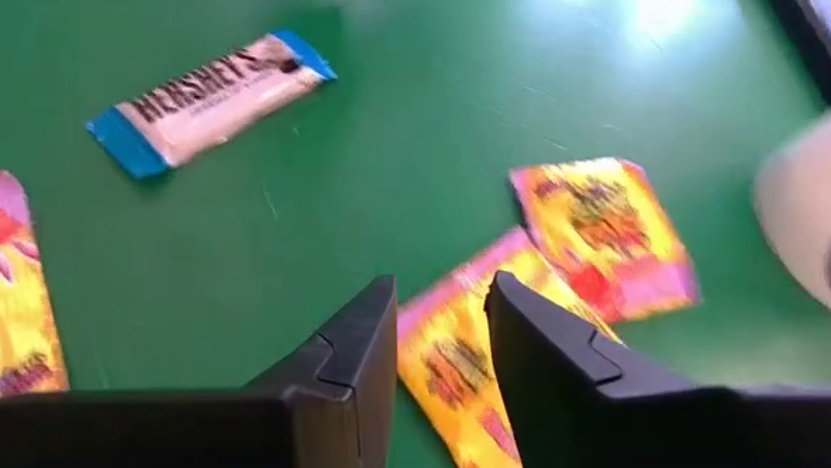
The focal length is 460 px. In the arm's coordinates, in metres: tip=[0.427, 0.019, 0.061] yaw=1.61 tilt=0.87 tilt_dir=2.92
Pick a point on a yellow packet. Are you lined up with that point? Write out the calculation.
Yellow packet: at (461, 355)
Spot straight below the gripper: (383, 347)
Gap right in the image ≈ 0.028 m
Gap up in the image ≈ -0.003 m
Image right, in the arm's axes = (cos(yaw), sin(yaw)) = (cos(1.61), sin(1.61)) = (-0.039, 0.999)
Image up, in the arm's axes = (-sin(yaw), cos(yaw)) = (-0.999, -0.039)
Move = gap right · image right + gap up · image up = 0.028 · (-0.039, 0.999) + (-0.003) · (-0.999, -0.039) = (0.002, 0.028) m
Goal = tip + move = (0.427, 0.019) + (0.002, 0.028) = (0.429, 0.047) m
Distance to move = √(0.002² + 0.028²) = 0.028 m
Lined up (within 0.02 m)? 0.028 ≥ 0.02, so no
